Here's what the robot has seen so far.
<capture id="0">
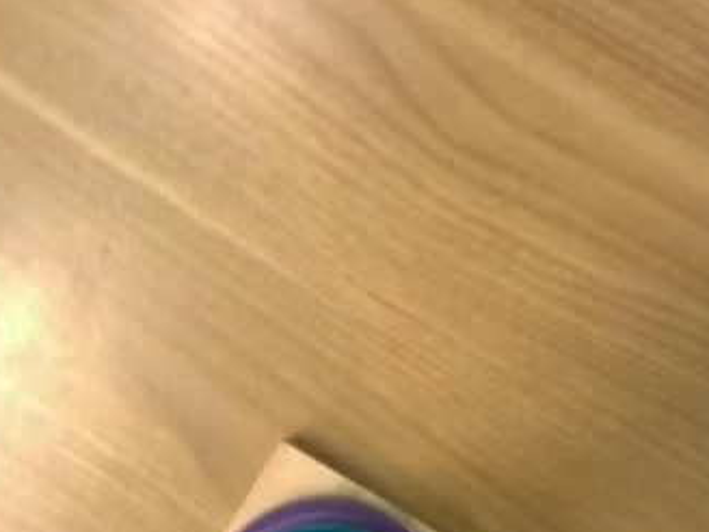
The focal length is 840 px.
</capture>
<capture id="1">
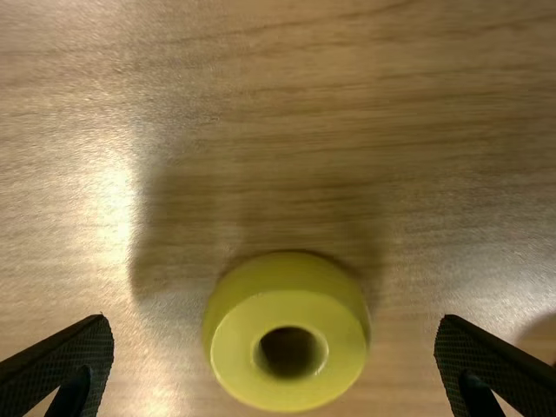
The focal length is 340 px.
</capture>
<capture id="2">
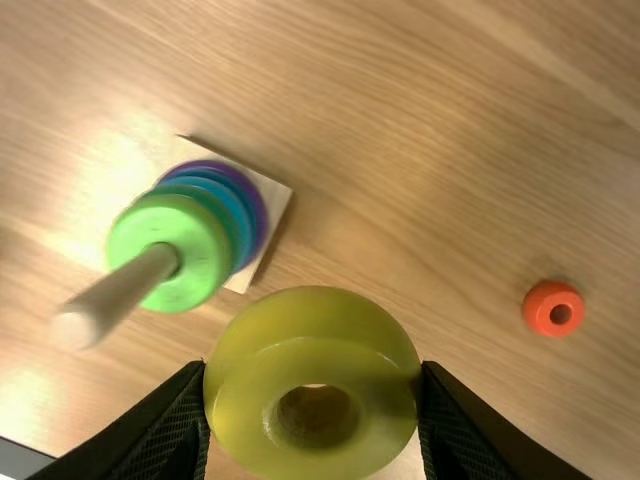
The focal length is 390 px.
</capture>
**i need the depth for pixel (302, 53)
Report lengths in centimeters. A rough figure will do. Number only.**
26

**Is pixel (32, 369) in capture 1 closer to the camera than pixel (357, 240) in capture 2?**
Yes.

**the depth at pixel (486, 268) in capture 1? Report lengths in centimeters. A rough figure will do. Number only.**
10

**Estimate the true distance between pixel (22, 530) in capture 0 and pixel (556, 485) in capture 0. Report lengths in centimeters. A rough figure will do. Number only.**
19

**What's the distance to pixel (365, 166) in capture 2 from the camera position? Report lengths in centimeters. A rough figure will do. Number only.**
28

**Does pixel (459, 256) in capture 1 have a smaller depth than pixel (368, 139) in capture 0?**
Yes.

